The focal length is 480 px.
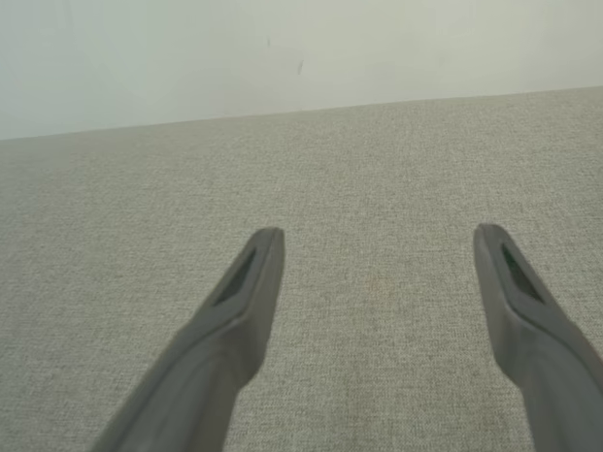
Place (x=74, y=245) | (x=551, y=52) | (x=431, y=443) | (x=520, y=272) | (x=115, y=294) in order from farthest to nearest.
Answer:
(x=551, y=52) → (x=74, y=245) → (x=115, y=294) → (x=431, y=443) → (x=520, y=272)

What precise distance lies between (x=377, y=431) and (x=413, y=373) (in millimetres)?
28

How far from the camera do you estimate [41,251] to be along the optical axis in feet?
1.067

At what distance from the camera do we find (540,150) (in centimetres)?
30.7

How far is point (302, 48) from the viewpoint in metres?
0.615

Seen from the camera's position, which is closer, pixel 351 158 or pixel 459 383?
pixel 459 383

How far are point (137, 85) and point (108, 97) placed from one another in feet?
0.160

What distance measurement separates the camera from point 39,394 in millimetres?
238

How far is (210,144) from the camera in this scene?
0.434 meters

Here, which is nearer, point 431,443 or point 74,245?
point 431,443

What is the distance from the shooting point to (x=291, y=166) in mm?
355

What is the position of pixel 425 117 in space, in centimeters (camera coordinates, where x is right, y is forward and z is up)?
(10.8, 40.2, 9.6)

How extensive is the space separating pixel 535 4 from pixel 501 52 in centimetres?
6.7

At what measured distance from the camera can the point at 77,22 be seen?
0.658m

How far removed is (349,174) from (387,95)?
33.3 cm

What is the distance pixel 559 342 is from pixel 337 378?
0.143 m

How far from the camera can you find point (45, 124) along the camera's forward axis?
749mm

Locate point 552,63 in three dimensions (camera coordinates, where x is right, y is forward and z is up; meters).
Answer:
(0.315, 0.551, 0.209)

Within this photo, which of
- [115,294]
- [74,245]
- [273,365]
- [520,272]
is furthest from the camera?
[74,245]

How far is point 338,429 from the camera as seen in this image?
186 mm

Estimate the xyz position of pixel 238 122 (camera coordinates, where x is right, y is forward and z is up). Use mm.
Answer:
(-59, 480, 101)

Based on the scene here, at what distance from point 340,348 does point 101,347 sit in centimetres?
11.8

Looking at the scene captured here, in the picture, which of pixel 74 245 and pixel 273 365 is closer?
pixel 273 365
